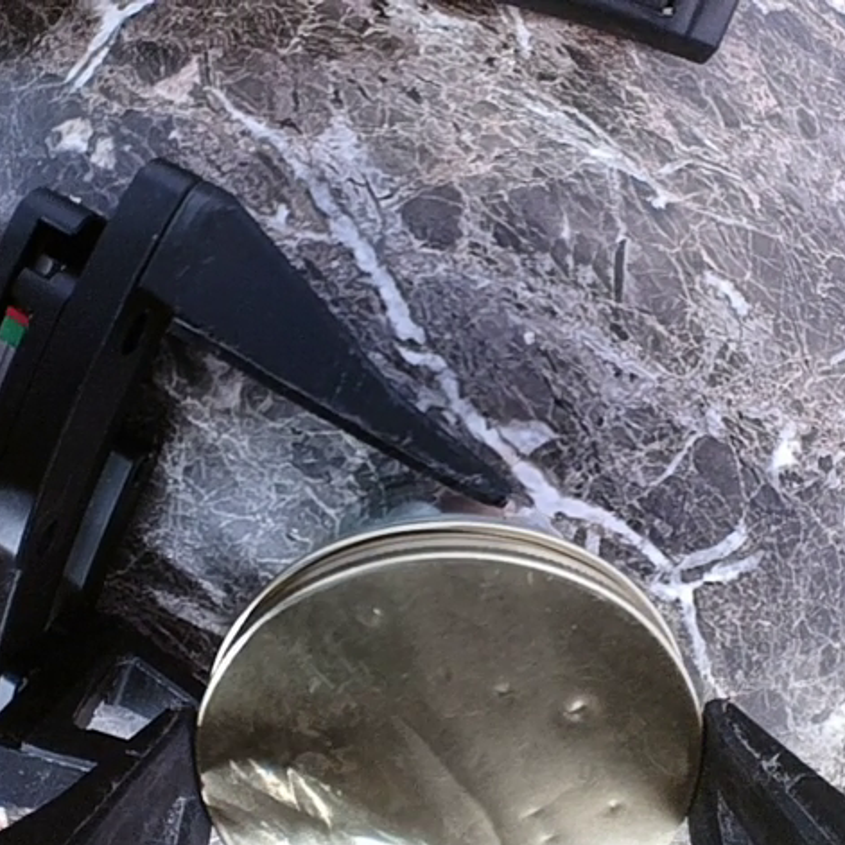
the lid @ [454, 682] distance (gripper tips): 0.020 meters
